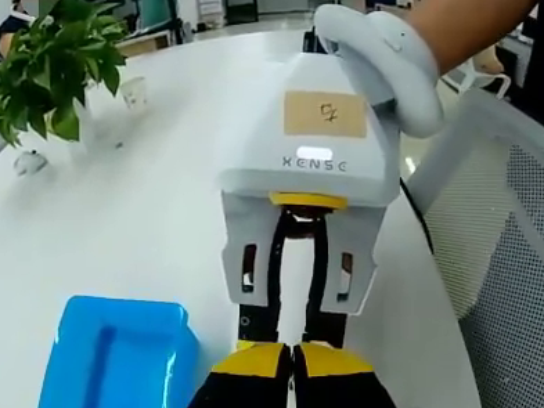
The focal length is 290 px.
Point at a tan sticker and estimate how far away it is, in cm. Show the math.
Location: (325, 114)
Endpoints: (285, 112), (364, 115)
Size in pixels = sqrt((364 - 285)**2 + (115 - 112)**2) = 79 px
Physical size ~ 2.4 cm
Depth = focal length * physical size / size in pixels = 290 * 2.4 / 79 = 8.8 cm
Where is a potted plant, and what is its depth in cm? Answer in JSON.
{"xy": [67, 50], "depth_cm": 32.6}
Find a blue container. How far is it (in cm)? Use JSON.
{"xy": [122, 363], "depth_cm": 20.4}
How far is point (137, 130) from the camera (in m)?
0.55
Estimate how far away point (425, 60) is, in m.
0.08
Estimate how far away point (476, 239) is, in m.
0.27
